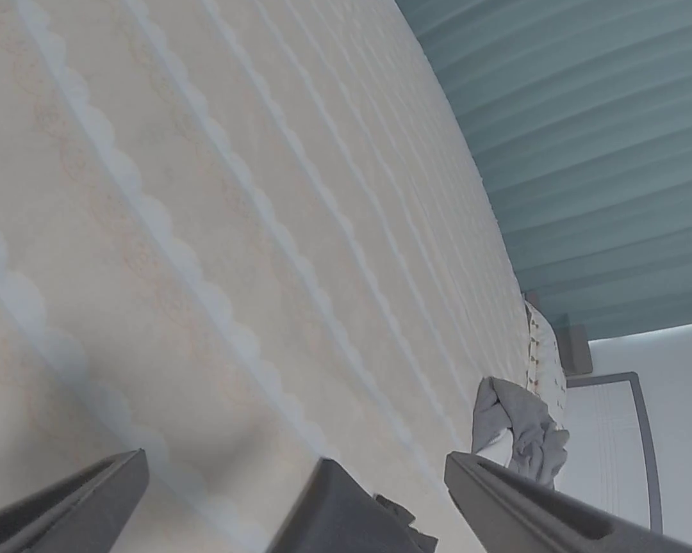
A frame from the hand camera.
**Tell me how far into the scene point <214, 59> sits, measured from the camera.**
~21.5 centimetres

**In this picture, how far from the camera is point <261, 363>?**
~18.9 centimetres

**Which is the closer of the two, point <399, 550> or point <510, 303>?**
point <399, 550>

